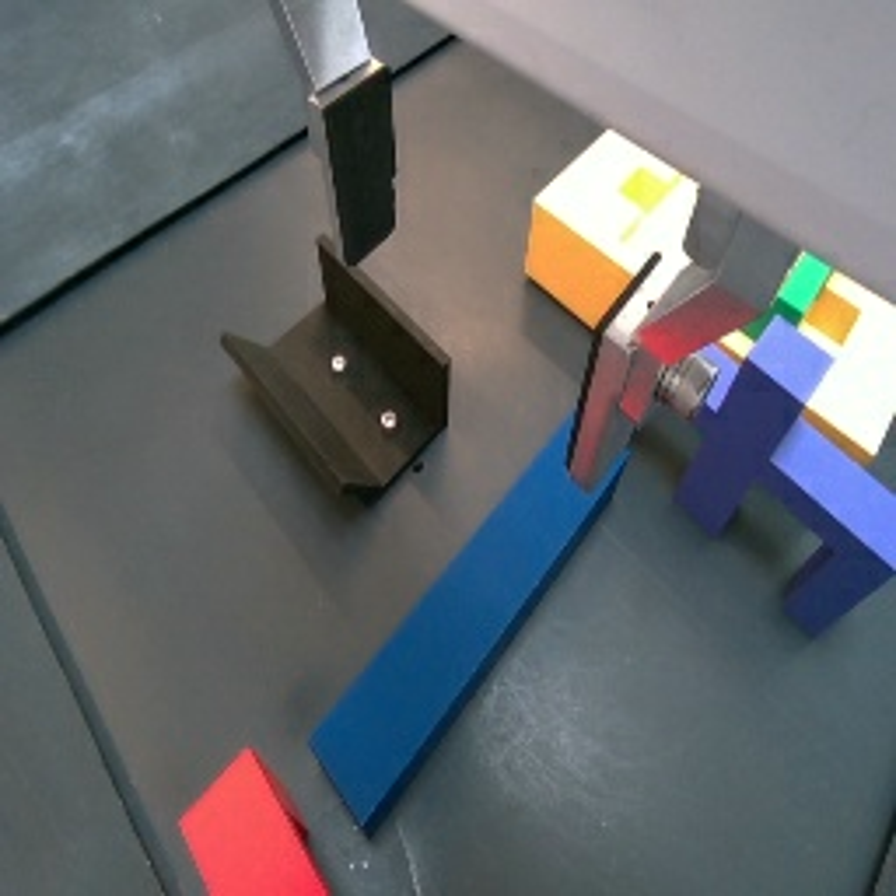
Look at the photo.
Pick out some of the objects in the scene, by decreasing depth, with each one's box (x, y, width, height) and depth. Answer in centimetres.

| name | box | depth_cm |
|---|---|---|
| yellow block | [525, 130, 171, 196] | 37.2 |
| black metal bracket | [220, 238, 232, 259] | 36.2 |
| green block | [742, 252, 91, 88] | 30.3 |
| yellow block | [802, 273, 94, 193] | 29.9 |
| purple block | [676, 318, 157, 218] | 24.8 |
| blue rectangular block | [312, 420, 314, 413] | 24.6 |
| red block | [178, 749, 151, 147] | 19.4 |

